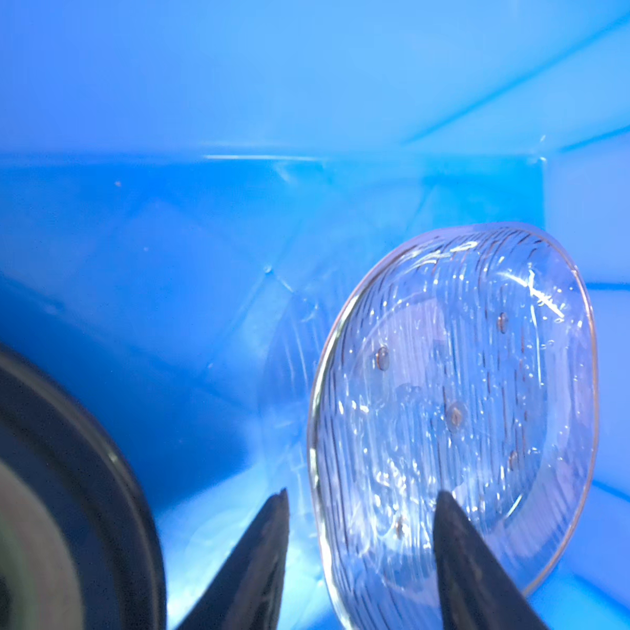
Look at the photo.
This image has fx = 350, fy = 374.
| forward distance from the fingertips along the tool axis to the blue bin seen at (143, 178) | 3 centimetres |
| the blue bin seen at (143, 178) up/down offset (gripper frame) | up by 8 centimetres |
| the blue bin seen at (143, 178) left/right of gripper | left |
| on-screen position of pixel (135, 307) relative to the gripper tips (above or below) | above |
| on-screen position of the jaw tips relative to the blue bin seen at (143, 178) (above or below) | below |
